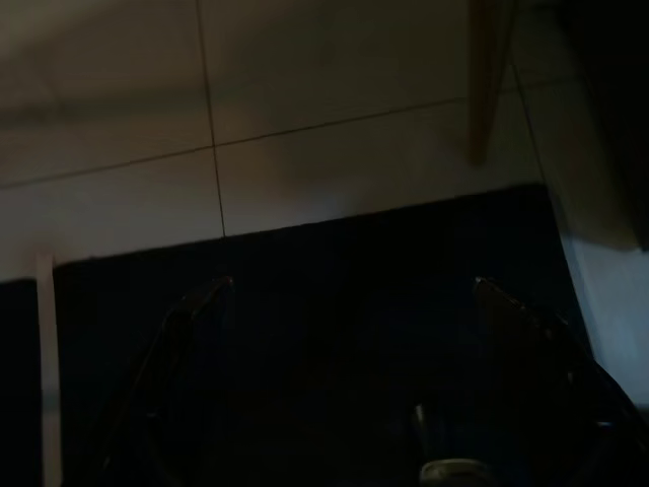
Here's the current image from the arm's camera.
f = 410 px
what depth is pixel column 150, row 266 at 68.6 centimetres
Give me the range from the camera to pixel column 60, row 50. 80.8 centimetres
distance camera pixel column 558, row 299 61.0 centimetres
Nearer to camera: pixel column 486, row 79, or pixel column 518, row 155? pixel column 486, row 79
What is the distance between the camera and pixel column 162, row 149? 72.8 centimetres
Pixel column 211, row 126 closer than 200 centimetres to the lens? yep
